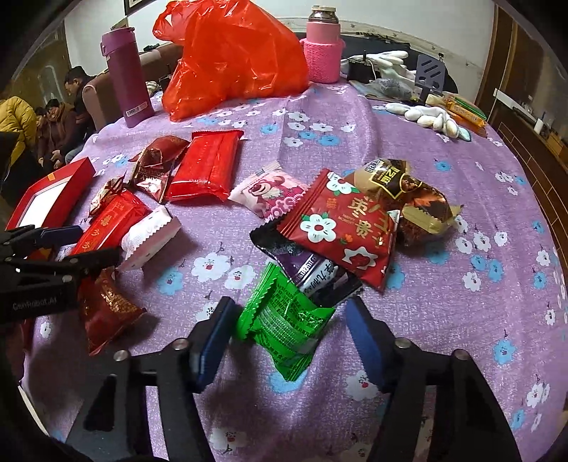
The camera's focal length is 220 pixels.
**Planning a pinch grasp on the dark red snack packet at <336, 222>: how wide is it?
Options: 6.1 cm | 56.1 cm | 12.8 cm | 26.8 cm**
6.1 cm

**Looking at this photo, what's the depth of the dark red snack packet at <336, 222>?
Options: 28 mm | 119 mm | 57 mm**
119 mm

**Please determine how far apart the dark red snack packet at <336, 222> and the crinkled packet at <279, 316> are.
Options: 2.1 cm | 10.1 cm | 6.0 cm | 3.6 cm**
6.0 cm

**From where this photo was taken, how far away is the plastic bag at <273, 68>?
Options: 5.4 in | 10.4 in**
10.4 in

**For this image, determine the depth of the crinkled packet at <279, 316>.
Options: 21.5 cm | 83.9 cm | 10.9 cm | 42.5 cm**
10.9 cm

